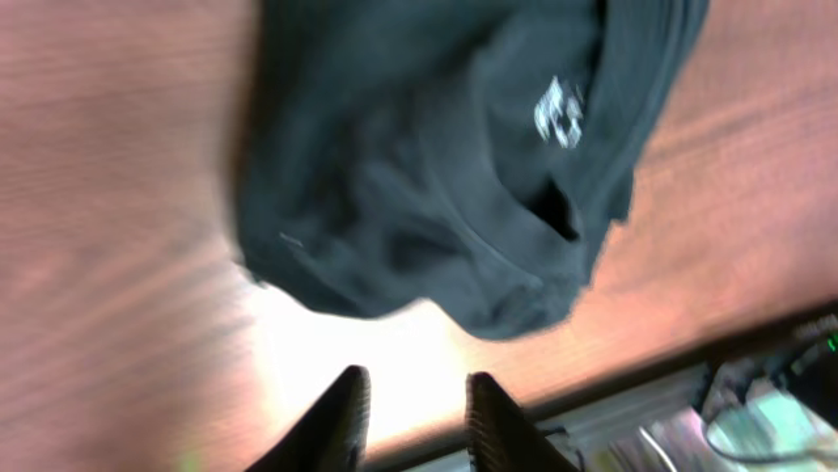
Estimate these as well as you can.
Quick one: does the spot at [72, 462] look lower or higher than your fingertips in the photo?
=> Lower
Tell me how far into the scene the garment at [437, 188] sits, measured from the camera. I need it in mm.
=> Around 151 millimeters
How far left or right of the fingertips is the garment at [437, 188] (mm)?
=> Right 7 millimeters
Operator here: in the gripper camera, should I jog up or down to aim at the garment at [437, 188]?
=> Up
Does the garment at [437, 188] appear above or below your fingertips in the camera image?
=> Above
